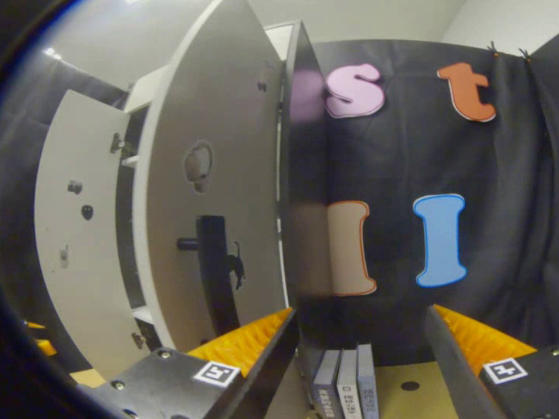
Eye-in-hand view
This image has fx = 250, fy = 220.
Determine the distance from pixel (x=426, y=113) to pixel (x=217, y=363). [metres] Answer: 0.800
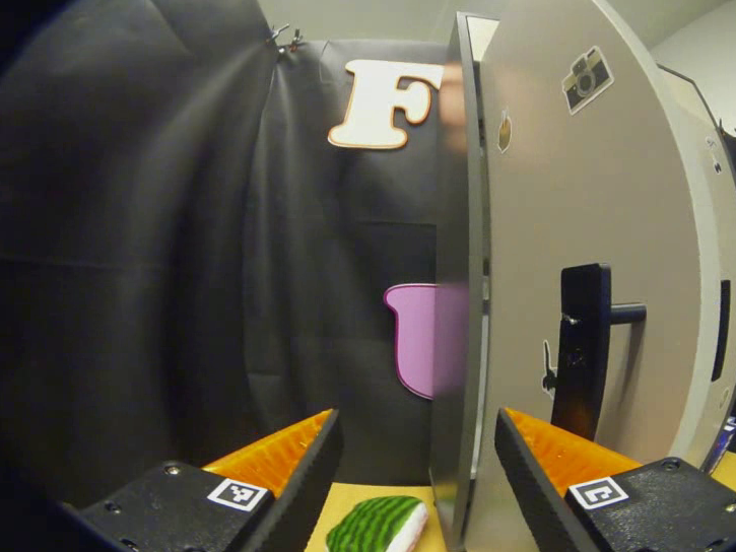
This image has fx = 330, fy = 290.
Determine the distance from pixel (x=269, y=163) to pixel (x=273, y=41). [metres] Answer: 0.455
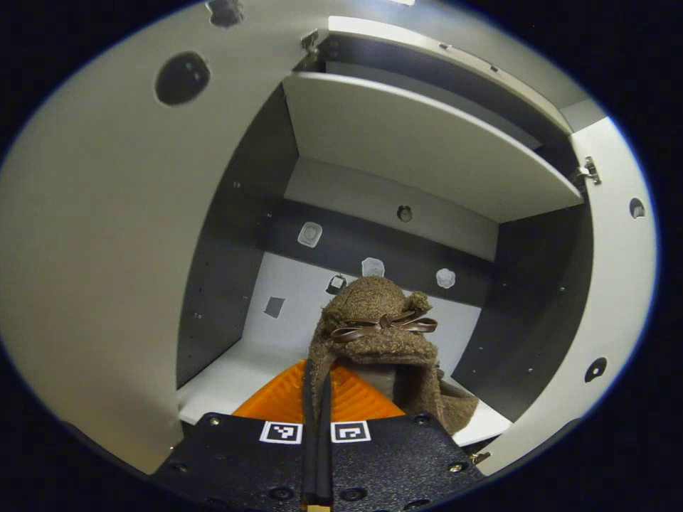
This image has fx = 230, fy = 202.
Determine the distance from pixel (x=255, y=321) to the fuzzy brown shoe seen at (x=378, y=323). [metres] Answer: 0.339
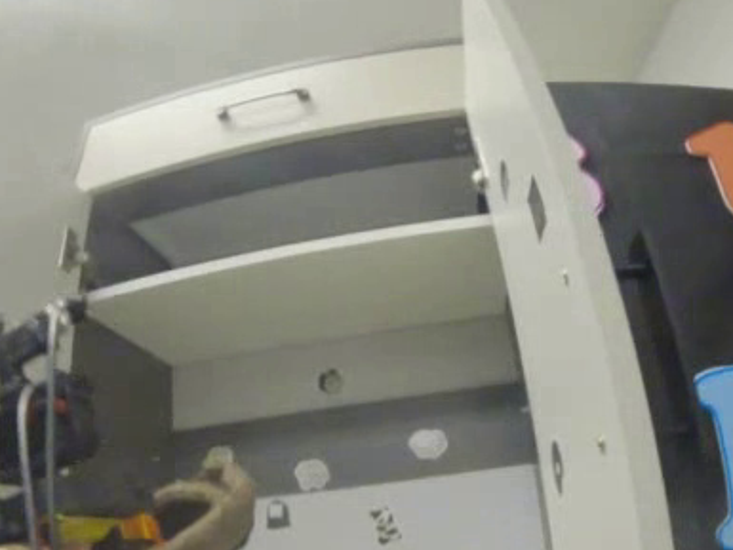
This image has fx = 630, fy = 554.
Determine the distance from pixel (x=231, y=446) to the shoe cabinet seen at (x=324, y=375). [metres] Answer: 0.174
